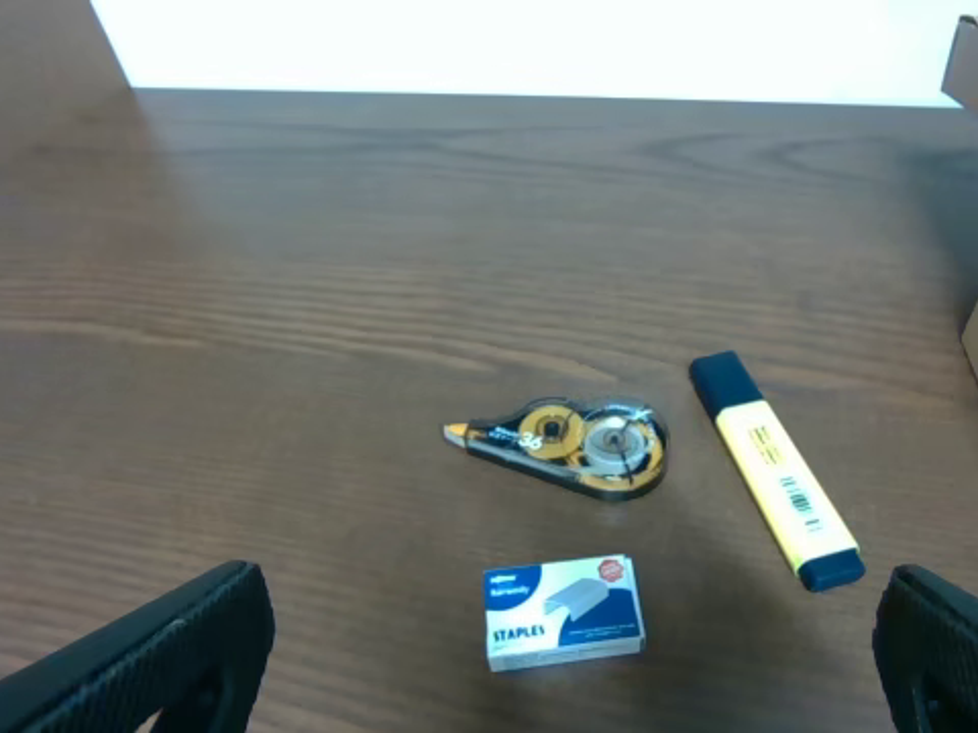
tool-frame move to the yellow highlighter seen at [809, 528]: 8.9cm right, 8.8cm down, 12.2cm forward
